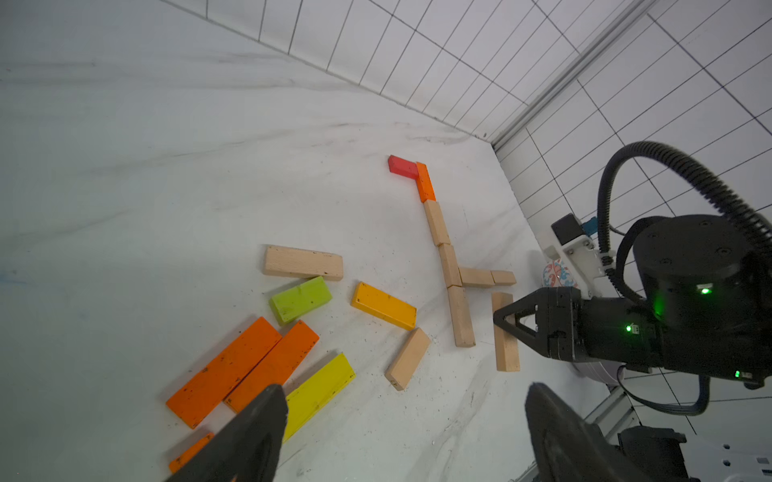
The span of the orange block at (196, 399) from edge to edge is 2.9cm.
The depth of the long plain block at (312, 395) is 26.2cm.
